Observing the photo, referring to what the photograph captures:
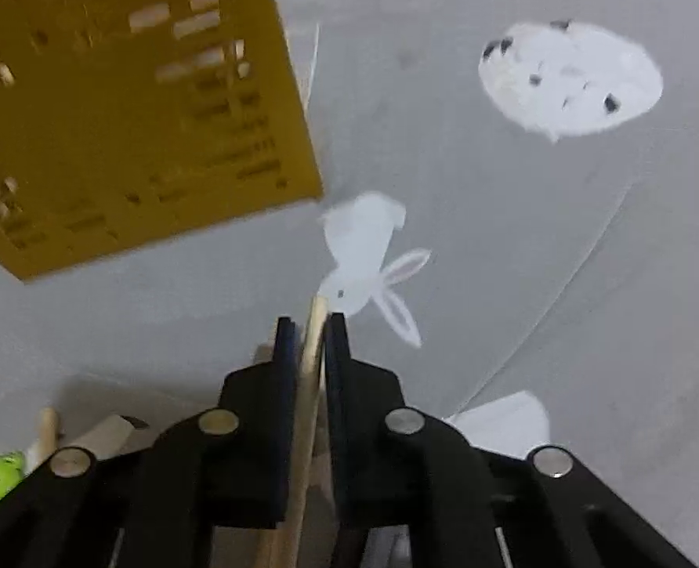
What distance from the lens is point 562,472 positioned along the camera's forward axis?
0.211 ft

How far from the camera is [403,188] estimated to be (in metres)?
0.19

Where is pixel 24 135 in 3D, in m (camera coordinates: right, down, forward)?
(-0.112, -0.047, 0.133)

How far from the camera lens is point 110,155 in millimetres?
152

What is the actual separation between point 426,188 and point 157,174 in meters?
0.10

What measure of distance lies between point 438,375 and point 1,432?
169mm

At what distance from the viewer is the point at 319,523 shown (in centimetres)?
13.1

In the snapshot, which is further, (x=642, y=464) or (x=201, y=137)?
(x=201, y=137)

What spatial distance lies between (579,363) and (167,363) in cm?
14.1

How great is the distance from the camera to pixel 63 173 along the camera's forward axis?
0.497 ft

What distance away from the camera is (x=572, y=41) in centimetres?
22.9

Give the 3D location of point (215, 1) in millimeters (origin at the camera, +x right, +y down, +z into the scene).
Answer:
(-38, -81, 119)

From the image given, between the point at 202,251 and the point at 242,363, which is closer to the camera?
the point at 242,363

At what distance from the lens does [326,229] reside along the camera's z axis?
18.5cm

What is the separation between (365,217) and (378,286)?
3.1 centimetres

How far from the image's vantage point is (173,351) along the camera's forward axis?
0.17m

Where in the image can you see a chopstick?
[298, 472]
